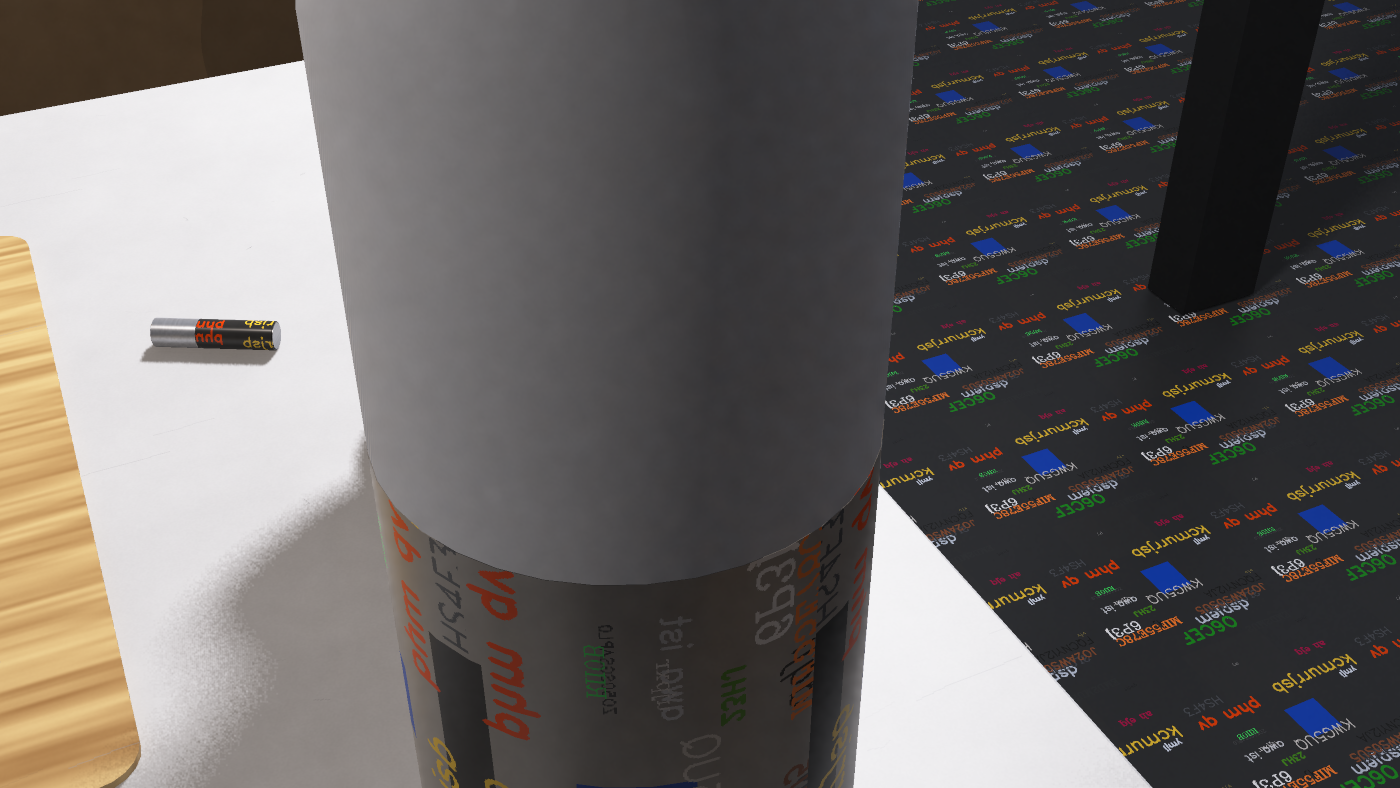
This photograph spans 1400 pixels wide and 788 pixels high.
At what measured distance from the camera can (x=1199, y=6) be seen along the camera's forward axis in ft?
10.12

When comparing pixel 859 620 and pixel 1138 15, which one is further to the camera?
pixel 1138 15

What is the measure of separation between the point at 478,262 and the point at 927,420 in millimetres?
1820

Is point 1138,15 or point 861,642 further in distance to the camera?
point 1138,15

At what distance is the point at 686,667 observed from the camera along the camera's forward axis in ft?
0.80

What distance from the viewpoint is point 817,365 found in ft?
0.73

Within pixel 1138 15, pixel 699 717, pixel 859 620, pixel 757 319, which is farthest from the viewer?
pixel 1138 15

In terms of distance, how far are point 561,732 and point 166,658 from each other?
222 millimetres

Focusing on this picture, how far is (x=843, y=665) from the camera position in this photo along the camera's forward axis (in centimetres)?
27.3

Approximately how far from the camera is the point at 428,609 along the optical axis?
254 millimetres

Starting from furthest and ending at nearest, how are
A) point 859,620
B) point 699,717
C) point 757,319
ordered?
point 859,620 → point 699,717 → point 757,319

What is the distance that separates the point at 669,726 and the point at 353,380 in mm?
317

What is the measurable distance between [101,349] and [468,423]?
38.2cm

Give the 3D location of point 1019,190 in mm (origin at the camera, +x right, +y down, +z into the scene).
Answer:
(507, -323, 2482)

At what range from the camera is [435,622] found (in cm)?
25.4

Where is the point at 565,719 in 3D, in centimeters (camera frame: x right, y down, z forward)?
(-2.2, 5.2, 25.2)

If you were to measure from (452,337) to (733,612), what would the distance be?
0.208ft

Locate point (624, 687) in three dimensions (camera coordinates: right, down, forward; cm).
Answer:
(-1.2, 4.6, 24.6)

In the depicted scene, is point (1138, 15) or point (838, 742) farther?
point (1138, 15)

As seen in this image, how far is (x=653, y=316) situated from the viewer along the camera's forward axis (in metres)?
0.20

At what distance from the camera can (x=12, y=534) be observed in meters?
0.47

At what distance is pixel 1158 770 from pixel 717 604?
141.1cm

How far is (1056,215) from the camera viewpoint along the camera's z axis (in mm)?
2417
